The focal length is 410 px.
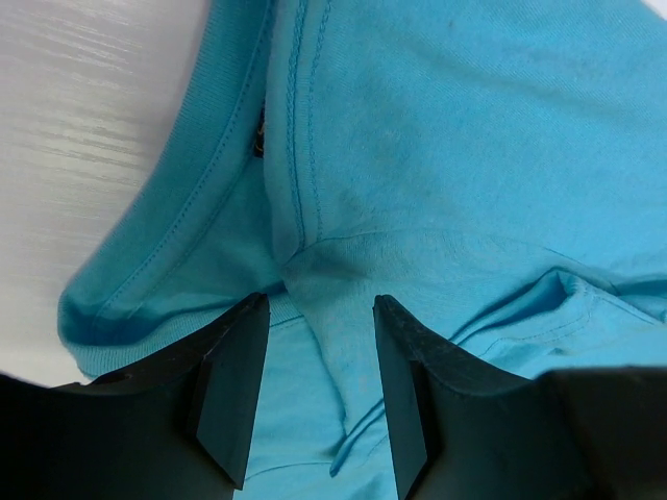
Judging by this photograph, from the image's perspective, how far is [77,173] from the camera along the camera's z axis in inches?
4.73

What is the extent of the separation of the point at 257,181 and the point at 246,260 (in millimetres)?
33

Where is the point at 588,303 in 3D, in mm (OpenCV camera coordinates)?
(120, 23, 192)

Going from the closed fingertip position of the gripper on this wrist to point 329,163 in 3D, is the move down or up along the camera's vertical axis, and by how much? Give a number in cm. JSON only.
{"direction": "up", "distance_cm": 4.7}

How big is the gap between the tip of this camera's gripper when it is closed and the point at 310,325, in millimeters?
35

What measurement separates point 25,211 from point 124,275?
0.116 feet

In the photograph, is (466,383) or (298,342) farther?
(298,342)

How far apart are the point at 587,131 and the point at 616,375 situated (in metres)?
0.155

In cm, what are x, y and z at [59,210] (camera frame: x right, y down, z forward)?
(-8.6, -1.4, 12.5)

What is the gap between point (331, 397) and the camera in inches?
8.46

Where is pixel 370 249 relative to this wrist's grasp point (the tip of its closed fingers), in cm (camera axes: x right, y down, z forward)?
(1.9, -1.9, 0.9)

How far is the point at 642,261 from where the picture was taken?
20.5 cm

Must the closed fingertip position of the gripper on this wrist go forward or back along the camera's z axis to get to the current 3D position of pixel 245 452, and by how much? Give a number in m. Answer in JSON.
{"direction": "back", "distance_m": 0.036}

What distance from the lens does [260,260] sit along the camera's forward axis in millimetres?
156

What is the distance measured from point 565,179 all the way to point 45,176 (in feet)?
0.614

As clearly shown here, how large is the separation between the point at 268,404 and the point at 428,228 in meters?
0.120

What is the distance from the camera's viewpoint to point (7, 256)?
0.130 metres

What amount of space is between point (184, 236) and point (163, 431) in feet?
0.301

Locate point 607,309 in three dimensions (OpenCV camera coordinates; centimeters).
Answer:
(13.3, 2.7, 19.9)

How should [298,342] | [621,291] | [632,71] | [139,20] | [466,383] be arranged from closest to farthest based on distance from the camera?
[466,383] → [139,20] → [632,71] → [298,342] → [621,291]

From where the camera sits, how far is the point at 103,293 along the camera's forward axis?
14.5 centimetres

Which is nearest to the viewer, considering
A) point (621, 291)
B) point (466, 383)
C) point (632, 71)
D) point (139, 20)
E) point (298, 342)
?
point (466, 383)

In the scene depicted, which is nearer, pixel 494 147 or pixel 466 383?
pixel 466 383

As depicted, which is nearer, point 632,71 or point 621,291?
point 632,71

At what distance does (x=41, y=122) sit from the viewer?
11.0 cm

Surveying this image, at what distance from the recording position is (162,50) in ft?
0.353

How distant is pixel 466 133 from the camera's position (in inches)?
5.67
